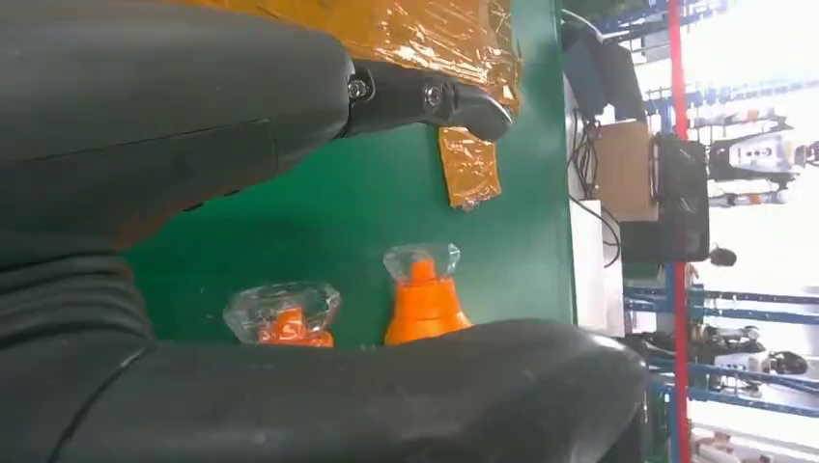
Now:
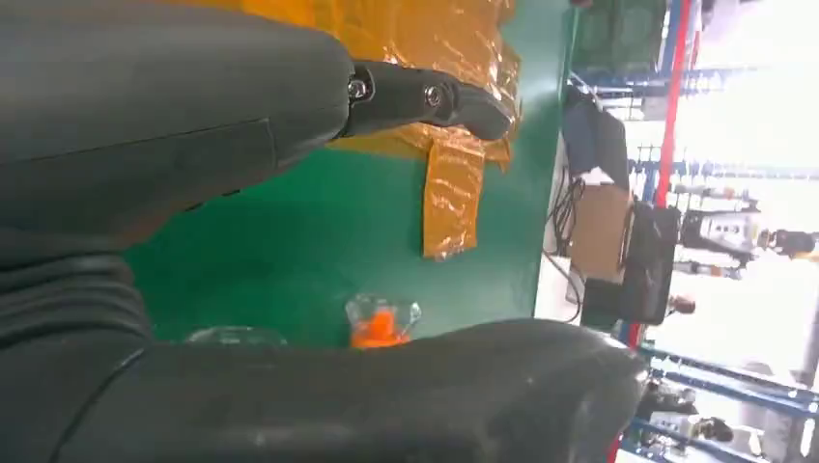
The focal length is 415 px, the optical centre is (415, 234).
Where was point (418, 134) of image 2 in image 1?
hidden
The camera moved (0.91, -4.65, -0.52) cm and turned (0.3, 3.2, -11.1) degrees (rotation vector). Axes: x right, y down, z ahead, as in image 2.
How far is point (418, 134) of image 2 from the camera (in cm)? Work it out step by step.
Same point in image 1: hidden, so can't triangulate
Depth by eye ≈ 40.6 cm
